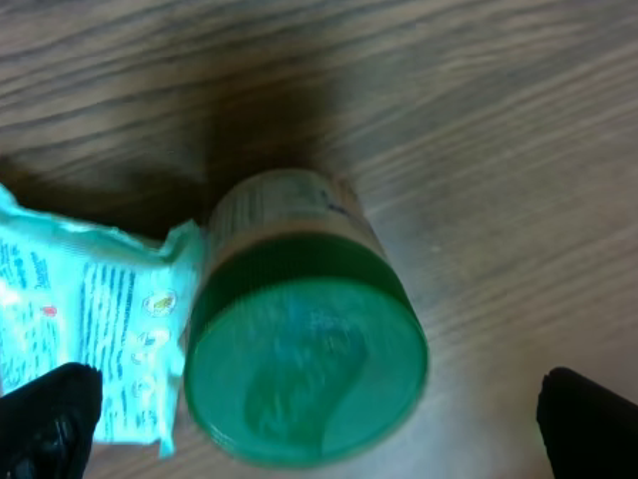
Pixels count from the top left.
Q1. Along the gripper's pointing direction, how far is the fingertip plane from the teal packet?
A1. The teal packet: 6.4 cm.

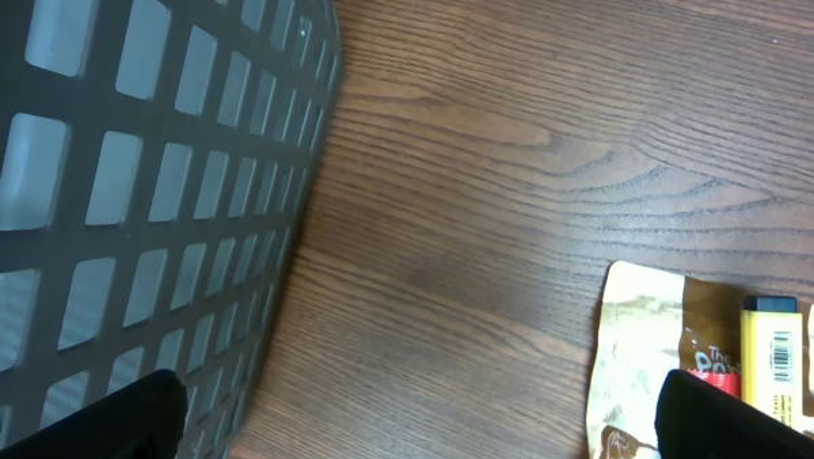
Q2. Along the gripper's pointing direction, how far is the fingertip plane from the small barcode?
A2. The small barcode: 10.5 cm.

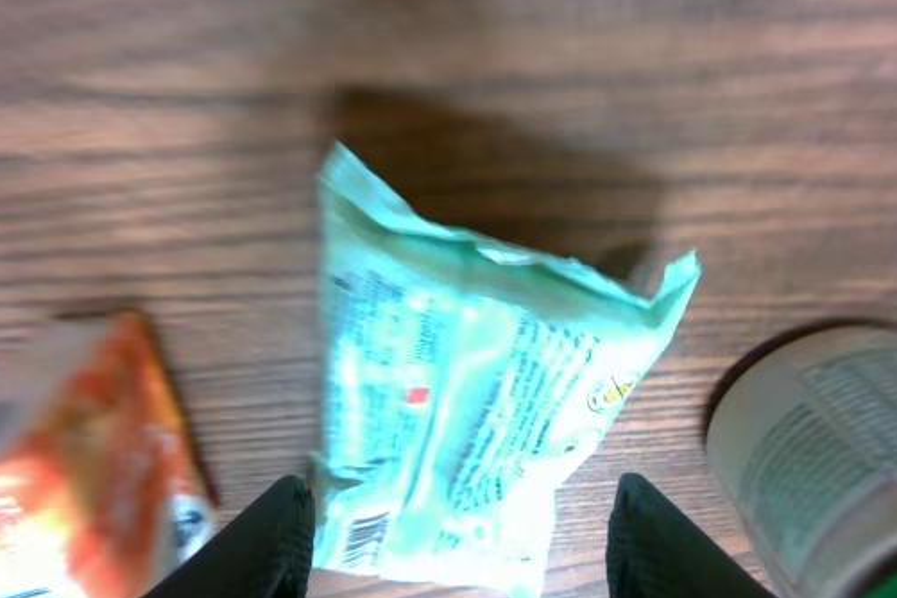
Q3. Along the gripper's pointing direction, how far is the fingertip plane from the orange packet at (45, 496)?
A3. The orange packet at (45, 496): 0.8 cm.

